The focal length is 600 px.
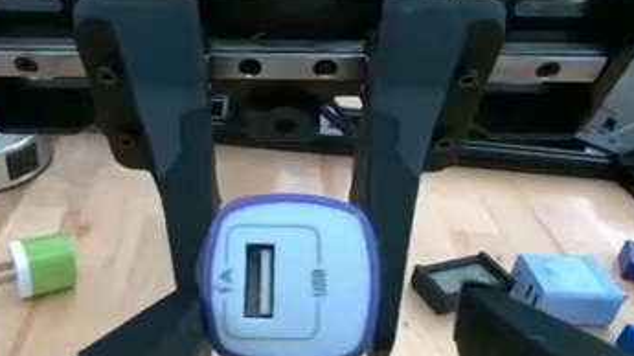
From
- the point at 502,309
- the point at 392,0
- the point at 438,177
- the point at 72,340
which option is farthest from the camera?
the point at 438,177

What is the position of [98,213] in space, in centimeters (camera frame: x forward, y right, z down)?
(41.0, -15.6, 2.5)

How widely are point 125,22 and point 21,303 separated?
25.2cm

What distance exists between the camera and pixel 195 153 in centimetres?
12.4

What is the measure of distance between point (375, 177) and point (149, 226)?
12.28 inches

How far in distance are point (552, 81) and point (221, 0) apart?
0.303ft

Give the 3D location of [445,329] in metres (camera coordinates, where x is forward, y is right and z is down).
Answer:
(0.365, 0.078, 0.093)

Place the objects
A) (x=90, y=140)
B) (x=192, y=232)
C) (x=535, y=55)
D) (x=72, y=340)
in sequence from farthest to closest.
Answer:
1. (x=90, y=140)
2. (x=72, y=340)
3. (x=535, y=55)
4. (x=192, y=232)

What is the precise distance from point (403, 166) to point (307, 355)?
49 mm

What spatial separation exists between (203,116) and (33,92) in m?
0.076

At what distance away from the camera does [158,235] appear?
1.308 feet

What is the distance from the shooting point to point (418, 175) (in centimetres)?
12.8

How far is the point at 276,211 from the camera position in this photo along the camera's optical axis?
10.1cm

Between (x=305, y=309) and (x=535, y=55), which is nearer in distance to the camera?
(x=305, y=309)

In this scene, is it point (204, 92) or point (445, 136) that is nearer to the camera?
point (204, 92)

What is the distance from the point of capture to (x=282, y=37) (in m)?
0.161

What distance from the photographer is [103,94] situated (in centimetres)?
14.9

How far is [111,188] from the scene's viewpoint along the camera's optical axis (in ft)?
1.442

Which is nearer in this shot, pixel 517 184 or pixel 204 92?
pixel 204 92

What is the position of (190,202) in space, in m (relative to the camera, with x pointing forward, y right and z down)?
(0.120, -0.026, 0.005)

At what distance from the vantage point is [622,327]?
39.2 cm

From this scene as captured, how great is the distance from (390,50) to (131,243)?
0.970 feet

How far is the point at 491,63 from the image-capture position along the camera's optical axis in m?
0.151
